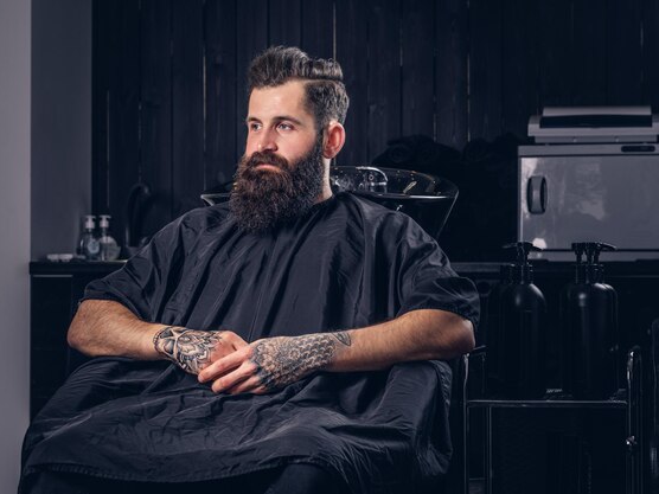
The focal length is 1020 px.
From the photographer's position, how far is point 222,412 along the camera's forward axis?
5.98 feet

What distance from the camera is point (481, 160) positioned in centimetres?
326

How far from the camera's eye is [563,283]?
2.61m

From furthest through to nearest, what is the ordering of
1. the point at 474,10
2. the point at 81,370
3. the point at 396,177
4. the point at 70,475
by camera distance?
the point at 474,10
the point at 396,177
the point at 81,370
the point at 70,475

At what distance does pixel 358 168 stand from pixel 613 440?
966mm

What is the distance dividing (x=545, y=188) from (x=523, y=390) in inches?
32.4

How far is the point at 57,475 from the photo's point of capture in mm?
1624

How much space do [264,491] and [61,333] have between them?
136cm

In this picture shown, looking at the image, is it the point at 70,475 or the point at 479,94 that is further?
the point at 479,94

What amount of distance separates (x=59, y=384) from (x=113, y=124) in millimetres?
1040

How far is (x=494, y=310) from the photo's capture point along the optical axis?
2364 mm

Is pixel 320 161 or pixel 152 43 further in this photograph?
pixel 152 43

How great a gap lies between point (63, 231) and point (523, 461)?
1572 mm

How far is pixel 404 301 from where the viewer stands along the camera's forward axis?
1956 millimetres

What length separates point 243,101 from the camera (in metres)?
3.45

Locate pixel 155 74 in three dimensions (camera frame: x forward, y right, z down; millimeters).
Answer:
(3482, -595, -593)

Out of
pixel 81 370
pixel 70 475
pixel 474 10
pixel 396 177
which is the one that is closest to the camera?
pixel 70 475

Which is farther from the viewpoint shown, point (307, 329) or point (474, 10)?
point (474, 10)

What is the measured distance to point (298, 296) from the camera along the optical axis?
2.06 metres

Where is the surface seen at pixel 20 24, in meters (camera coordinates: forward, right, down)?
(2.96, -0.90, -0.65)

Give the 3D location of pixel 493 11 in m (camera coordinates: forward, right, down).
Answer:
(3.34, 0.54, -0.77)

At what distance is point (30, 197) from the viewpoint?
2942 mm

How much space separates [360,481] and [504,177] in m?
1.81
